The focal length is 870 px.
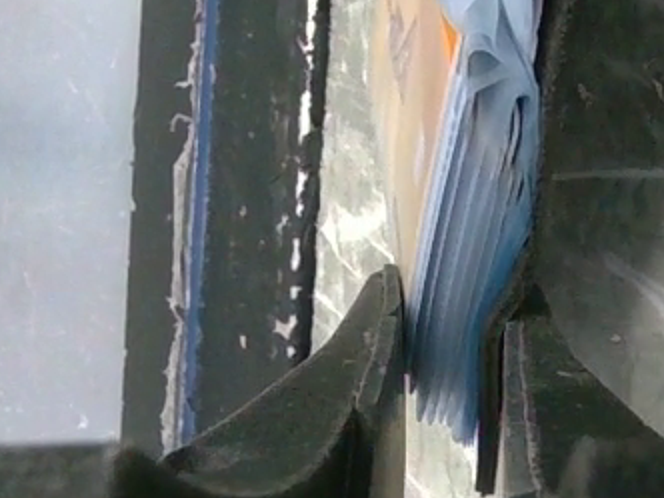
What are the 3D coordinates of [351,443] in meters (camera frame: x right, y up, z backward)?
(0.002, -0.018, -0.081)

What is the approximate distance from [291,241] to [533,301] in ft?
0.468

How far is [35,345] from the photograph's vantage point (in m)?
0.456

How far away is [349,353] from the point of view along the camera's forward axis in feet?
0.355

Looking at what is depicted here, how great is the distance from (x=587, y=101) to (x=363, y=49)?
0.266ft

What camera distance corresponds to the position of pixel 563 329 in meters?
0.175

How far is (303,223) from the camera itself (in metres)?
0.258

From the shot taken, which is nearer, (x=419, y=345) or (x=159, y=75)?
(x=419, y=345)

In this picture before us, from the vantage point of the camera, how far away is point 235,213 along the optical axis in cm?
29.1

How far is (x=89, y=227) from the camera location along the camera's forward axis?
0.395m

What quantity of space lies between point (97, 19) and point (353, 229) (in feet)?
0.673

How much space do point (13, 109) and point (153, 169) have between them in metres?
0.191

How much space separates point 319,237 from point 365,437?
0.168 m

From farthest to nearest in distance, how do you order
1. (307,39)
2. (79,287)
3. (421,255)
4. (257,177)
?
(79,287)
(257,177)
(307,39)
(421,255)

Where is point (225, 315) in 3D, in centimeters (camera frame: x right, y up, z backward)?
(-3.3, -2.1, -29.8)

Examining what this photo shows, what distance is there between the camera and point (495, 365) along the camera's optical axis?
12.5 centimetres

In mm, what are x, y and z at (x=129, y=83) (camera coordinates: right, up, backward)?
(-78, 66, -358)

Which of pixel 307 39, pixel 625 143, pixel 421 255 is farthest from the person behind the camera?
pixel 307 39

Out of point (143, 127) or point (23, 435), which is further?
point (23, 435)

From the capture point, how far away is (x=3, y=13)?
0.513m

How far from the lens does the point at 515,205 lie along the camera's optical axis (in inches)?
4.42

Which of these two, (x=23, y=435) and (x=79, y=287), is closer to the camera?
(x=79, y=287)
